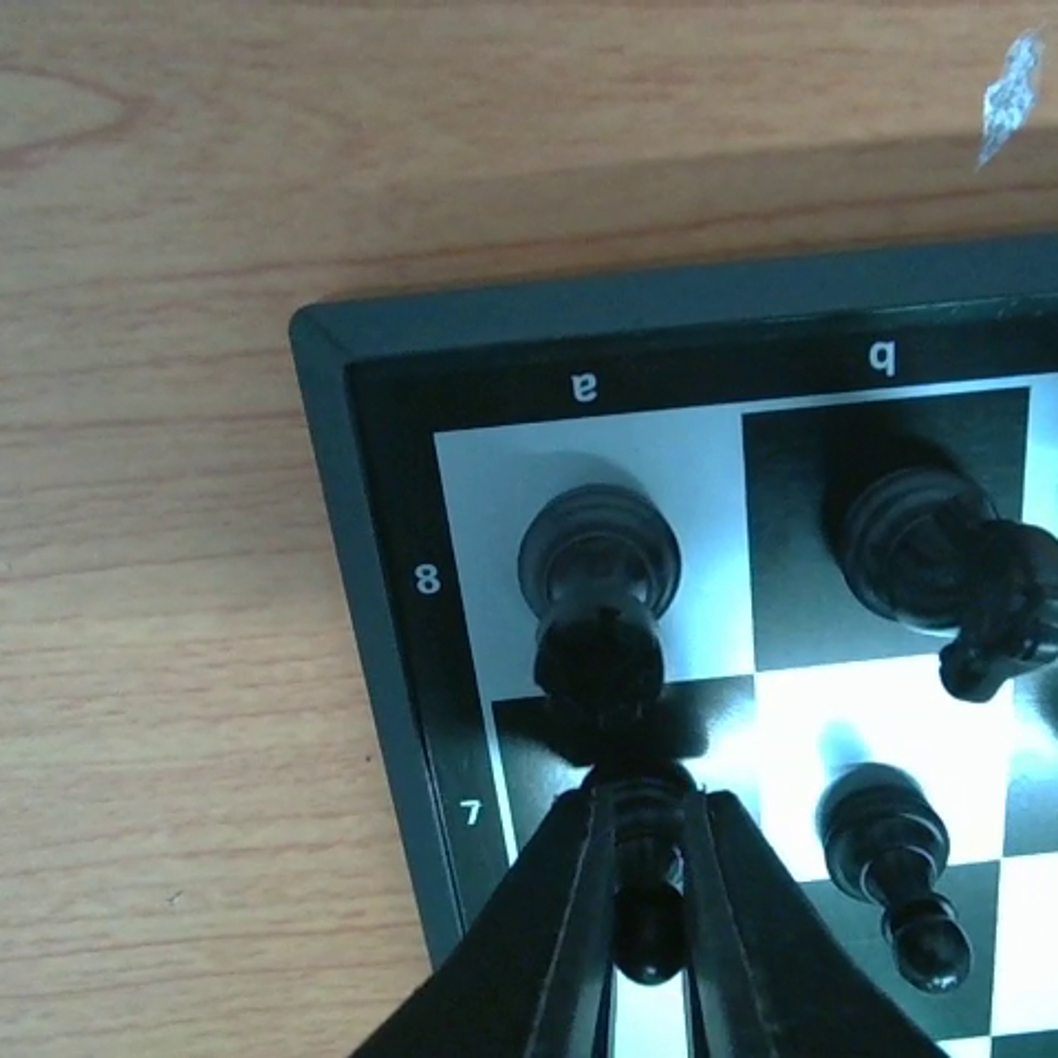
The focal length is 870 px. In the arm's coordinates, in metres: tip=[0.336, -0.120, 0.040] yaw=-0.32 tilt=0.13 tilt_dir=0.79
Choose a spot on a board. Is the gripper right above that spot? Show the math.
Board: at (724, 391)
Where the gripper would land: (650, 844)
Offset right in the picture ~ 0.008 m
Offset up in the picture ~ 0.048 m
Picture right, in the arm's axes = (cos(yaw), sin(yaw)) = (cos(-0.32), sin(-0.32)) = (0.949, -0.315)
Picture up, in the arm's axes = (-sin(yaw), cos(yaw)) = (0.315, 0.949)
Move = offset right * picture right + offset up * picture up = 0.008 * (0.949, -0.315) + 0.048 * (0.315, 0.949) = (0.023, 0.043) m
Goal = tip + move = (0.336, -0.120) + (0.023, 0.043) = (0.359, -0.077) m
Distance to move = sqrt(0.023**2 + 0.043**2) = 0.049 m
Lined up (within 0.02 m)? 0.049 >= 0.02, so no
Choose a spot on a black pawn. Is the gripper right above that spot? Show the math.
Black pawn: at (884, 838)
Where the gripper would land: (650, 844)
Offset right in the picture ~ 0.028 m
Offset up in the picture ~ -0.005 m
Picture right, in the arm's axes = (cos(yaw), sin(yaw)) = (cos(-0.32), sin(-0.32)) = (0.949, -0.315)
Picture up, in the arm's axes = (-sin(yaw), cos(yaw)) = (0.315, 0.949)
Move = offset right * picture right + offset up * picture up = 0.028 * (0.949, -0.315) + (-0.005) * (0.315, 0.949) = (0.025, -0.014) m
Goal = tip + move = (0.336, -0.120) + (0.025, -0.014) = (0.361, -0.134) m
Distance to move = sqrt(0.025**2 + (-0.014)**2) = 0.029 m
Lined up (within 0.02 m)? 0.029 >= 0.02, so no
